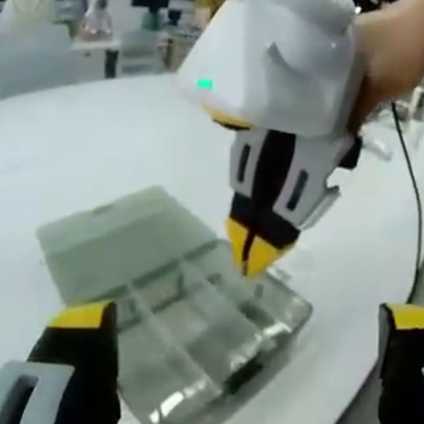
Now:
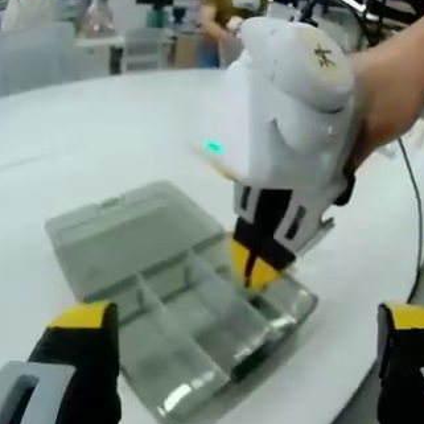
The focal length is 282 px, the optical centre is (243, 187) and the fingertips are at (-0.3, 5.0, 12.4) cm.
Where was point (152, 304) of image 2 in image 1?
[143, 314]
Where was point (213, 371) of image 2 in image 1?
[205, 381]
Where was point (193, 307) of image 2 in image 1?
[185, 316]
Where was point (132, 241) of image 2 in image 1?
[124, 248]
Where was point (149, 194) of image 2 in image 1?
[142, 201]
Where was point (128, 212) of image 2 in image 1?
[120, 219]
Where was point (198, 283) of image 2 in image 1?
[190, 291]
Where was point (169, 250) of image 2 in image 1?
[161, 258]
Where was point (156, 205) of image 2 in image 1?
[148, 212]
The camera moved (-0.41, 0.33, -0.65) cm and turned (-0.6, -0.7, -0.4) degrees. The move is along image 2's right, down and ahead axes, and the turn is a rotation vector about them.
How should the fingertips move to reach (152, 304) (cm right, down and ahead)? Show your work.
Same point in image 1: (143, 314)
Lens distortion: too large to triangulate
Depth ≈ 20.8 cm
Right of the camera ≈ -7.5 cm
Down from the camera ≈ 9.6 cm
From the fingertips = (right, down, depth) − fingertips = (-7.5, 9.6, 20.8) − (-0.3, 5.0, 12.4) = (-7.2, 4.6, 8.4) cm
Between the fingers? no
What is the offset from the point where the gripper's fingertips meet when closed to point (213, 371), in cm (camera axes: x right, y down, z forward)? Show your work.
Same point in image 1: (205, 381)
Lens distortion: too large to triangulate
Depth ≈ 16.0 cm
Right of the camera ≈ -2.0 cm
Down from the camera ≈ 12.4 cm
From the fingertips = (right, down, depth) − fingertips = (-2.0, 12.4, 16.0) − (-0.3, 5.0, 12.4) = (-1.7, 7.4, 3.6) cm
Between the fingers? no
